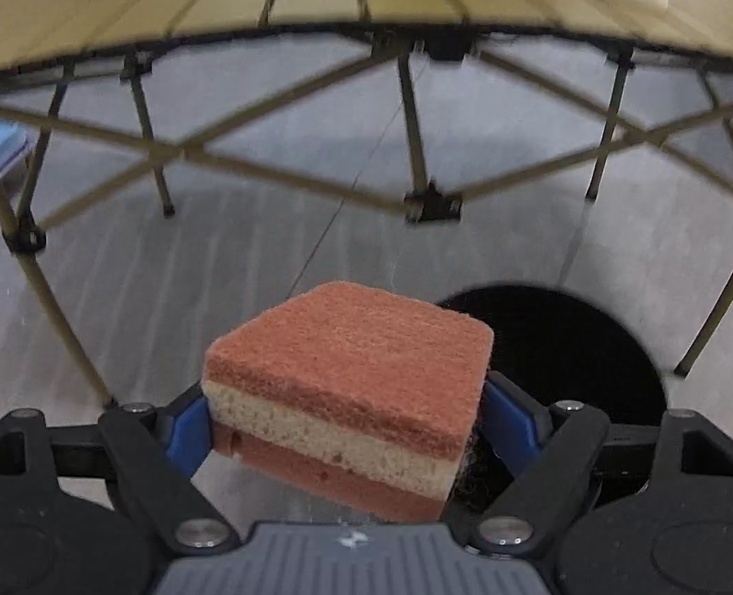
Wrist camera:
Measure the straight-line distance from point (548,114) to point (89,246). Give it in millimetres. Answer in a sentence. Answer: A string stretched from point (548,114) to point (89,246) would measure 1103 millimetres.
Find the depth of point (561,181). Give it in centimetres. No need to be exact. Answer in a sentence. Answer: Measured from the camera, point (561,181) is 100 centimetres away.
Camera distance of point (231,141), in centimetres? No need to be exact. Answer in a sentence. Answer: The range from the camera to point (231,141) is 111 centimetres.
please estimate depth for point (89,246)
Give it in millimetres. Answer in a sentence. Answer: Point (89,246) lies at roughly 878 millimetres from the camera.
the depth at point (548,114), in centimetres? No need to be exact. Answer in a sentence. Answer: The depth of point (548,114) is 120 centimetres.
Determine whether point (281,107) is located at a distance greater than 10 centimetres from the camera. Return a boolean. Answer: True
